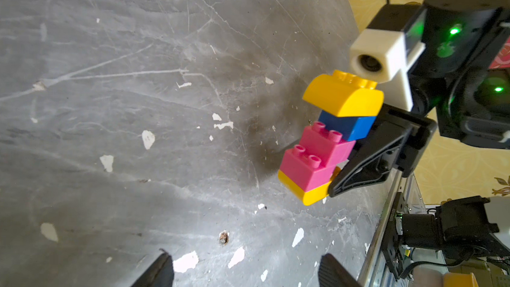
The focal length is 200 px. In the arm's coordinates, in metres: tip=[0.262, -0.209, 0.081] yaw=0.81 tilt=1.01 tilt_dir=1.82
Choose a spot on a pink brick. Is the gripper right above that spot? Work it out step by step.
Pink brick: pixel (322, 141)
Going straight down, the gripper lands at: (180, 250)
Offset right in the picture ≈ 0.078 m
Offset up in the picture ≈ 0.076 m
Picture right, in the arm's axes = (cos(yaw), sin(yaw)) = (cos(0.81), sin(0.81)) = (0.689, 0.724)
Picture up, in the arm's axes = (-sin(yaw), cos(yaw)) = (-0.724, 0.689)
Move = offset right × picture right + offset up × picture up = 0.078 × (0.689, 0.724) + 0.076 × (-0.724, 0.689) = (-0.001, 0.109) m
Goal = tip + move = (0.262, -0.209) + (-0.001, 0.109) = (0.261, -0.100) m
Length of the move = √((-0.001)² + 0.109²) = 0.109 m
Lined up (within 0.02 m)? 0.109 ≥ 0.02, so no
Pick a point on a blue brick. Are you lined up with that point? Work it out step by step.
Blue brick: pixel (354, 128)
Going straight down, the gripper lands at: (180, 250)
Offset right in the picture ≈ 0.090 m
Offset up in the picture ≈ 0.083 m
Picture right, in the arm's axes = (cos(yaw), sin(yaw)) = (cos(0.81), sin(0.81)) = (0.689, 0.724)
Picture up, in the arm's axes = (-sin(yaw), cos(yaw)) = (-0.724, 0.689)
Move = offset right × picture right + offset up × picture up = 0.090 × (0.689, 0.724) + 0.083 × (-0.724, 0.689) = (0.002, 0.122) m
Goal = tip + move = (0.262, -0.209) + (0.002, 0.122) = (0.264, -0.087) m
Length of the move = √(0.002² + 0.122²) = 0.122 m
Lined up (within 0.02 m)? 0.122 ≥ 0.02, so no
